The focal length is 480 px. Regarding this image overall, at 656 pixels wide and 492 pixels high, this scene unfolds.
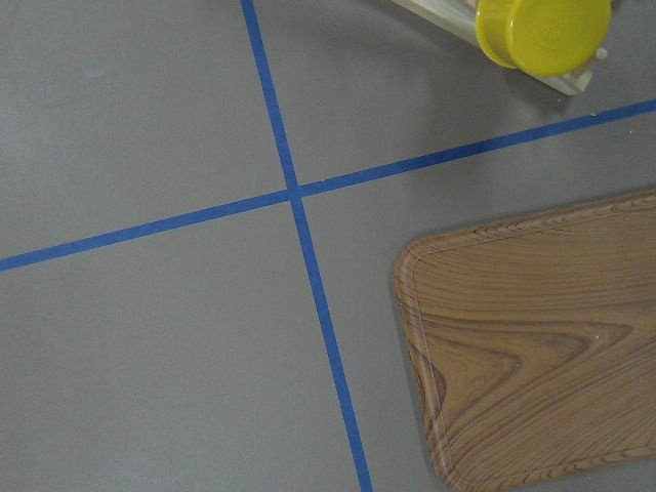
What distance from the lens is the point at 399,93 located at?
40.9 centimetres

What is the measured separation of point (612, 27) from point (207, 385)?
0.47 meters

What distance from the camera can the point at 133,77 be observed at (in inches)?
16.17

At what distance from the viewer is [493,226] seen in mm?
394

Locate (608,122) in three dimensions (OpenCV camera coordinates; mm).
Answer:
(241, -108, 407)

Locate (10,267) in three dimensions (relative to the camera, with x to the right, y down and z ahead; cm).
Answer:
(-27.4, 1.6, 41.0)

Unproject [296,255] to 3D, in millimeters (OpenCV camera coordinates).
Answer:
(-27, 7, 408)

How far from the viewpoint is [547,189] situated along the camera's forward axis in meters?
0.41

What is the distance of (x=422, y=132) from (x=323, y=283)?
0.15m

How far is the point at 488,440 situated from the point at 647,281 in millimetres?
185

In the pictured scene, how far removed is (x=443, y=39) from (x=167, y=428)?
41.0 centimetres

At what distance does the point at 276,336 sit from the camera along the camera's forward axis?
40.7 centimetres

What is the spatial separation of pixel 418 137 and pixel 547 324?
7.42 inches

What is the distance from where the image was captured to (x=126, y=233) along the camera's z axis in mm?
409

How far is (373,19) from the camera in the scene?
16.15 inches

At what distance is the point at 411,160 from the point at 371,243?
0.259 ft

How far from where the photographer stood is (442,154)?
1.338ft

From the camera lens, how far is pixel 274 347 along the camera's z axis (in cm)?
40.7
